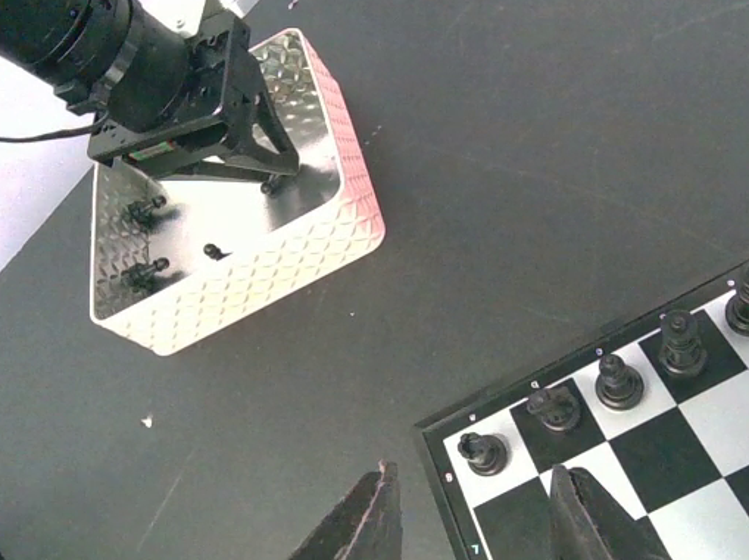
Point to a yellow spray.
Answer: I don't see the yellow spray anywhere in the frame.
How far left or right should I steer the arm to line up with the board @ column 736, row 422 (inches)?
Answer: Should be 4.0in to the right.
